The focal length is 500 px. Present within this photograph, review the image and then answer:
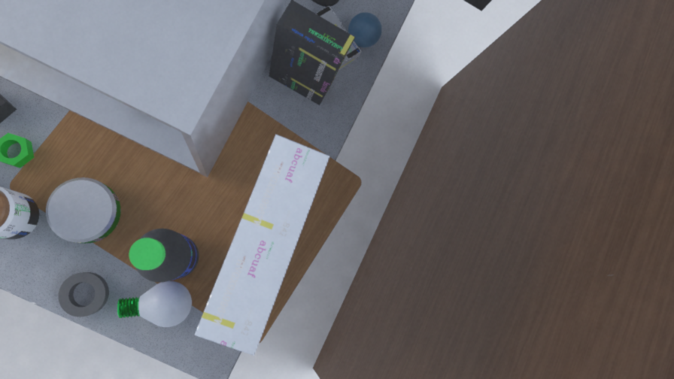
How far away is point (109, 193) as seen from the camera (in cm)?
66.1

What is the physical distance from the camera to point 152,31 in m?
0.49

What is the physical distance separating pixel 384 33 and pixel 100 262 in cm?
54.0

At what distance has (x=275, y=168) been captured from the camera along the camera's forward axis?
45.7 cm

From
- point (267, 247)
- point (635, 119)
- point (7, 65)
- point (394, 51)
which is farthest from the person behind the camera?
point (394, 51)

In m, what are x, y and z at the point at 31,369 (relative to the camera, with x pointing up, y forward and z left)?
(-0.453, 1.269, 0.768)

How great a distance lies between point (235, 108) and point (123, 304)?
0.951ft

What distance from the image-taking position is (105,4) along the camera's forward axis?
48.3 cm

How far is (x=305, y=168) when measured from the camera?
46.2 centimetres

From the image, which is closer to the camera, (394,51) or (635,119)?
(635,119)

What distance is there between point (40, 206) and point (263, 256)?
0.41 m

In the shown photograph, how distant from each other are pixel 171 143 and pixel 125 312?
0.767ft

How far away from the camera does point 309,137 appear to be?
75.7cm

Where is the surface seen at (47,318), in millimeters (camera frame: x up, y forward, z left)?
(-331, 1292, 741)

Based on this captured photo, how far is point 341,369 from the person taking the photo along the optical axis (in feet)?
3.71

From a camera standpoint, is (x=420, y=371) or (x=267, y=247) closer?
(x=267, y=247)

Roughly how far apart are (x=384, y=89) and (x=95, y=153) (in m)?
1.01

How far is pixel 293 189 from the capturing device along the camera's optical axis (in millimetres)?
457

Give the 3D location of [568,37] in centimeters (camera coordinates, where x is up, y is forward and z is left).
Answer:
(24.9, 82.8, -38.0)

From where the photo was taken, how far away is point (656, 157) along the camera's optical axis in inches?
19.12

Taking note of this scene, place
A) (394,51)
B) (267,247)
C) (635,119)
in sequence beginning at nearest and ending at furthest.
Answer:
(267,247), (635,119), (394,51)

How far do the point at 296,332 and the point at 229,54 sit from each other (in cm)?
104.7

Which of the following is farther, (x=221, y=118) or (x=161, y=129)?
(x=161, y=129)
